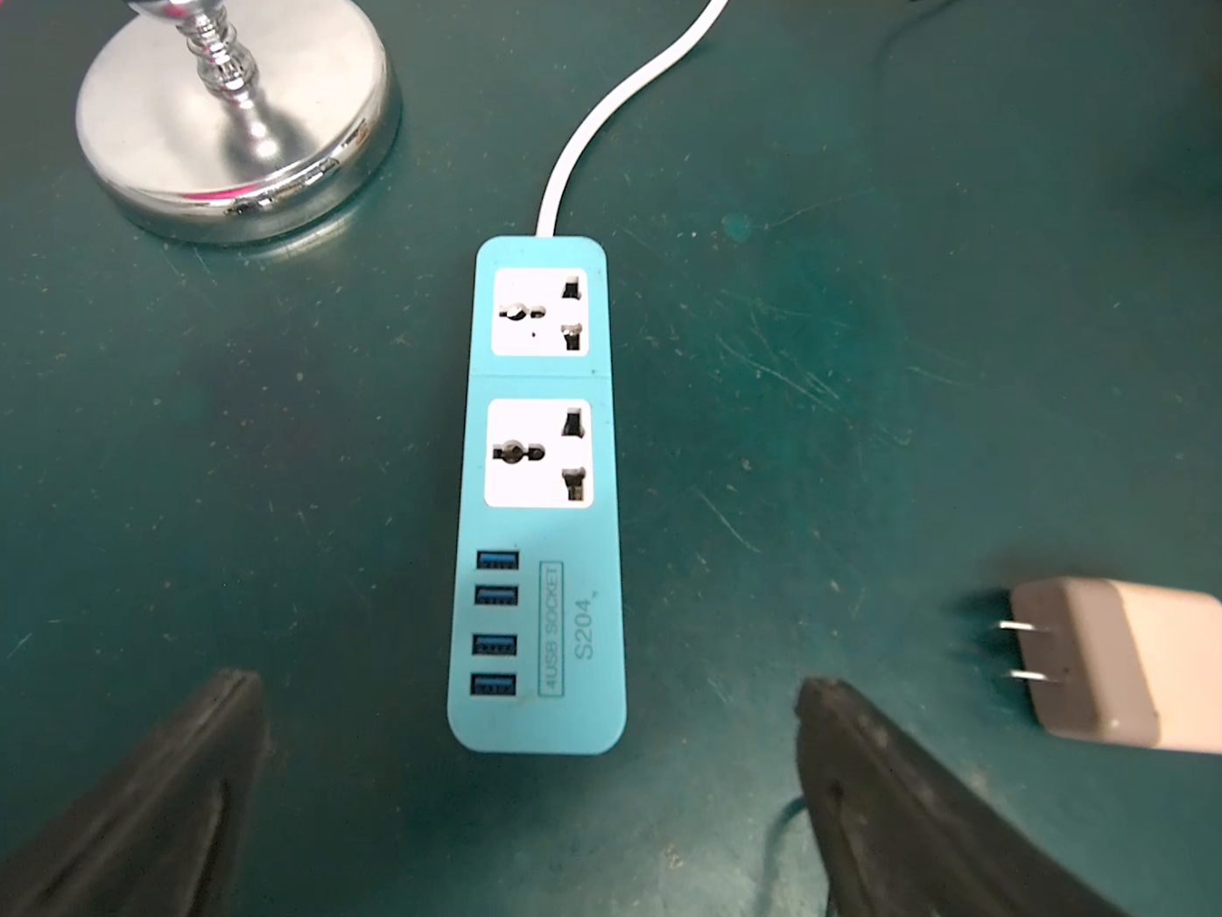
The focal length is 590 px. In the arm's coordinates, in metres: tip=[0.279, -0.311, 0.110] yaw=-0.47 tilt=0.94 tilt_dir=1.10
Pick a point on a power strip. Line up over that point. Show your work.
Power strip: at (541, 496)
Spot straight below the gripper: (534, 707)
Error right in the image ≈ 0.003 m
Error up in the image ≈ 0.054 m
Image right, in the arm's axes = (cos(yaw), sin(yaw)) = (cos(-0.47), sin(-0.47)) = (0.892, -0.453)
Image up, in the arm's axes = (-sin(yaw), cos(yaw)) = (0.453, 0.892)
Move = error right × image right + error up × image up = 0.003 × (0.892, -0.453) + 0.054 × (0.453, 0.892) = (0.027, 0.047) m
New position = tip + move = (0.279, -0.311) + (0.027, 0.047) = (0.306, -0.264) m
Length of the move = √(0.027² + 0.047²) = 0.054 m
Lined up before moving (within 0.02 m)? 0.054 ≥ 0.02, so no
